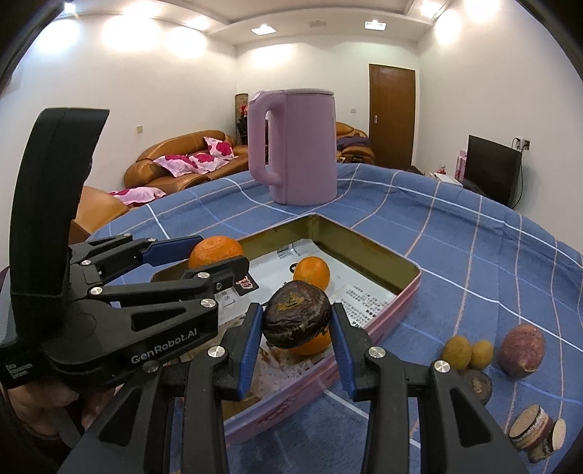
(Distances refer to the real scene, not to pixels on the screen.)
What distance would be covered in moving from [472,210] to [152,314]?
42.8 centimetres

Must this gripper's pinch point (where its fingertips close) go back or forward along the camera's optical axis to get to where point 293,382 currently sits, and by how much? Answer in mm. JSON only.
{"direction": "back", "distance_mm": 29}

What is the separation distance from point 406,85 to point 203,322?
4649mm

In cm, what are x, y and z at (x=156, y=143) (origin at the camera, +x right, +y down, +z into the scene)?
(-177.3, -138.0, 223.2)

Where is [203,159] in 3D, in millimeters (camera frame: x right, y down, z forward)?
(-1050, -1068, 2301)

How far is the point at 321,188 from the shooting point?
1.314ft

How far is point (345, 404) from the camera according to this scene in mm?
124

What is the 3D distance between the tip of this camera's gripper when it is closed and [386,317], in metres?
0.066

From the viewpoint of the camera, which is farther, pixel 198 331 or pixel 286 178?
pixel 286 178

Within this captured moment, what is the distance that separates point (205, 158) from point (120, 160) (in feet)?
3.474

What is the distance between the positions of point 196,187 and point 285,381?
41.6cm

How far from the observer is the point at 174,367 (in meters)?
0.067

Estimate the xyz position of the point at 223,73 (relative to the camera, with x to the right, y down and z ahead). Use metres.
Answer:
(-1.321, -3.321, 3.055)

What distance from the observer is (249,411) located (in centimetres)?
8.7

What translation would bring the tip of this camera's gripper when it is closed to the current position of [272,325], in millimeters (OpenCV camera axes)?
(-12, -1, -25)

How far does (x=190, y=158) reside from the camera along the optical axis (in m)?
2.225

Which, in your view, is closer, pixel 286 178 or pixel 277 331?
pixel 277 331

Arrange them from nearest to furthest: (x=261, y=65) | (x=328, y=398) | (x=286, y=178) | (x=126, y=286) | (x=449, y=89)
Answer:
(x=126, y=286), (x=328, y=398), (x=286, y=178), (x=449, y=89), (x=261, y=65)

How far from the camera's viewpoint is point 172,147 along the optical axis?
220.3cm

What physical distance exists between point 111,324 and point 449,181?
7.465 feet

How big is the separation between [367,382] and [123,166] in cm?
284.0

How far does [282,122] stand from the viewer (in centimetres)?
32.7

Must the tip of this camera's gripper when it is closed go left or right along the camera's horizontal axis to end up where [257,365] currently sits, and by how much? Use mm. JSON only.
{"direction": "left", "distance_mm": 29}

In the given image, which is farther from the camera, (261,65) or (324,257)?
(261,65)

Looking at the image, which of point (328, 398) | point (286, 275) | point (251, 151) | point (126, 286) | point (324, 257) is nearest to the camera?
point (126, 286)

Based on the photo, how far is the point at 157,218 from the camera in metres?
0.340

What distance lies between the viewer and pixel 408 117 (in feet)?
10.576
